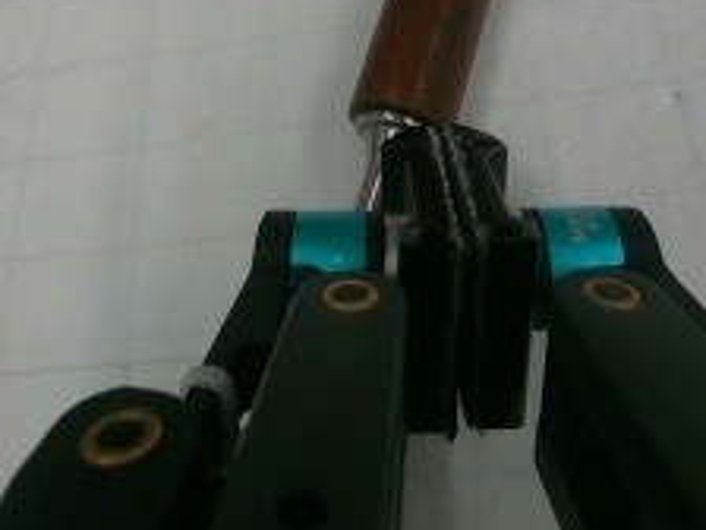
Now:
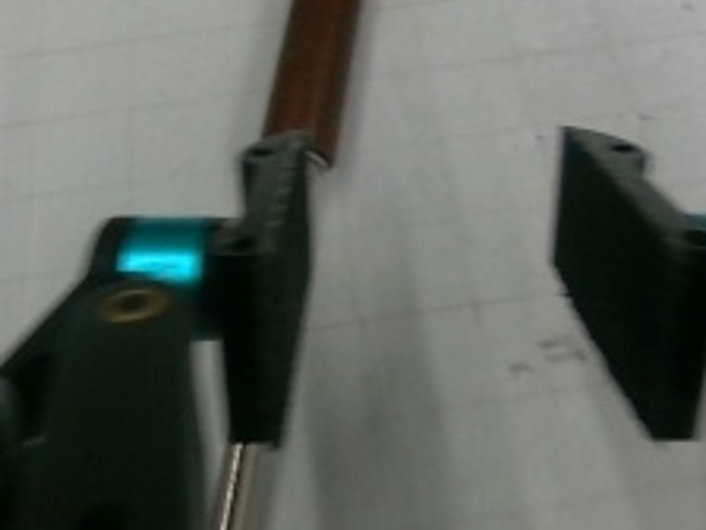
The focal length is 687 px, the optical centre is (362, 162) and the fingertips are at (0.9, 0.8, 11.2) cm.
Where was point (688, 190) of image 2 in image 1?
out of view
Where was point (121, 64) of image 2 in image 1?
[143, 1]
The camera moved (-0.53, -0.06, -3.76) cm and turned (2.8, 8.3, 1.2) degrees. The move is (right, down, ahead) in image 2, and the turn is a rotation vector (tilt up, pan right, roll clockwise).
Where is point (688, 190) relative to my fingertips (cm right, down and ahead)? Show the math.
Same point in image 1: out of view, so can't triangulate
Depth by eye ≈ 15.3 cm
Right of the camera = (x − centre x) × depth ÷ focal length = (688 − 362) × 15.3 ÷ 687 = 7.3 cm
Down from the camera = (y − centre y) × depth ÷ focal length = (190 − 162) × 15.3 ÷ 687 = 0.6 cm
Offset = (right, down, depth) − fingertips = (7.3, 0.6, 15.3) − (0.9, 0.8, 11.2) = (6.4, -0.2, 4.1) cm
Between the fingers? no
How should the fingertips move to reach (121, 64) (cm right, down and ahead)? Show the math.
Same point in image 1: (143, 1)
Lens distortion: small
Corrected for the turn = (143, 1) rotated by (-2.8, -8.3, -1.2) degrees = (27, 33)
Parallax in x = 27 − 121 = -94 px
Pixels from centre = 27 − 362 = -335 px
Depth = (focal length × move right − pixels from centre × move ahead) ÷ parallax = (687 × (-0.53) − (-335) × (-3.76)) ÷ (-94) = (-364.11 − 1259.6) ÷ (-94) = -1623.71 ÷ (-94) = 17.3 cm
Right of the camera = (x − centre x) × depth ÷ focal length = (121 − 362) × 17.3 ÷ 687 = -6.1 cm
Down from the camera = (y − centre y) × depth ÷ focal length = (64 − 162) × 17.3 ÷ 687 = -2.5 cm
Offset = (right, down, depth) − fingertips = (-6.1, -2.5, 17.3) − (0.9, 0.8, 11.2) = (-7.0, -3.3, 6.1) cm
Between the fingers? no
